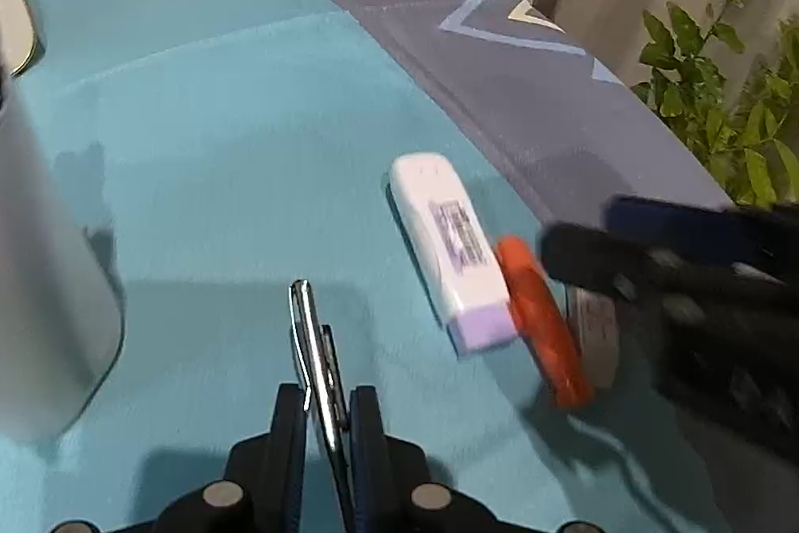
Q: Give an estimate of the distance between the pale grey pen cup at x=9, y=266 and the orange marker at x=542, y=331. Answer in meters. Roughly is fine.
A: Approx. 0.15 m.
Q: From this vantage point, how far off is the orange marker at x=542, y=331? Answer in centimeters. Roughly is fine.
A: Approx. 15 cm.
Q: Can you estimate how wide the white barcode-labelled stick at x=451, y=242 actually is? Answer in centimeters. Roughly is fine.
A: Approx. 3 cm.
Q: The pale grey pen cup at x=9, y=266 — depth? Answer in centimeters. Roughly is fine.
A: Approx. 9 cm.
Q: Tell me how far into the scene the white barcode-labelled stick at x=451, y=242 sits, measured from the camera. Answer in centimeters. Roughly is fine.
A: Approx. 16 cm.
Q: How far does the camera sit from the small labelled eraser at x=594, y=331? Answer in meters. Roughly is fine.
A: Approx. 0.15 m.
